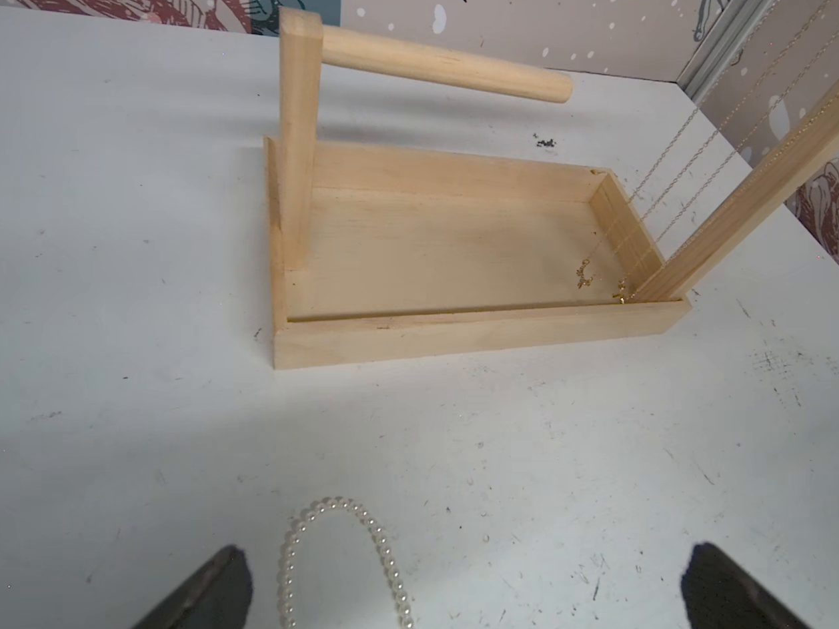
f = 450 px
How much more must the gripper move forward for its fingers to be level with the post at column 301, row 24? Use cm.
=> About 15.1 cm along the axis.
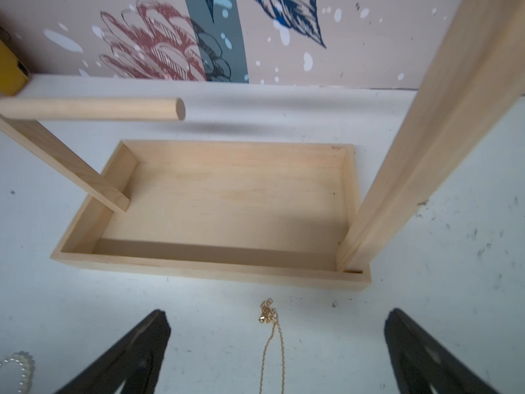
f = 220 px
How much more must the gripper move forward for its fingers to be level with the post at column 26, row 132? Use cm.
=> About 11.0 cm along the axis.
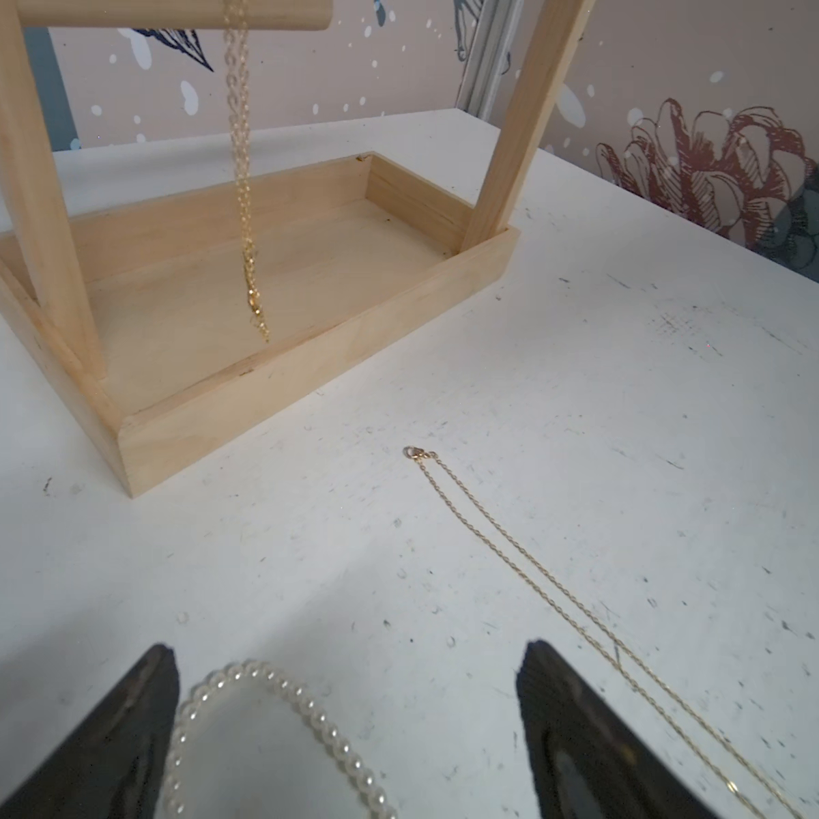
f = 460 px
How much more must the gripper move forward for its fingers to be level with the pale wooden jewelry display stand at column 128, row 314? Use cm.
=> About 19.3 cm along the axis.
